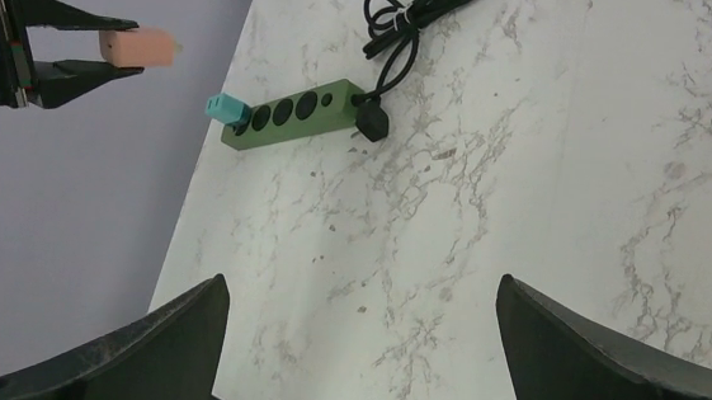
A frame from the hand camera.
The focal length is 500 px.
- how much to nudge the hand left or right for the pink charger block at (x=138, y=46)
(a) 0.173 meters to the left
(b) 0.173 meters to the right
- (a) 0.173 meters to the left
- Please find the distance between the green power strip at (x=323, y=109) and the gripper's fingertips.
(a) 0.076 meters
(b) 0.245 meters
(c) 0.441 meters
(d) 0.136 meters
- (c) 0.441 meters
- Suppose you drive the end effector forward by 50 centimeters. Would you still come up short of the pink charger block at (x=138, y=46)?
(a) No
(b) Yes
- (a) No
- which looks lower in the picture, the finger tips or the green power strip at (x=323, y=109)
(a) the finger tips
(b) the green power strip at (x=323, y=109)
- (a) the finger tips
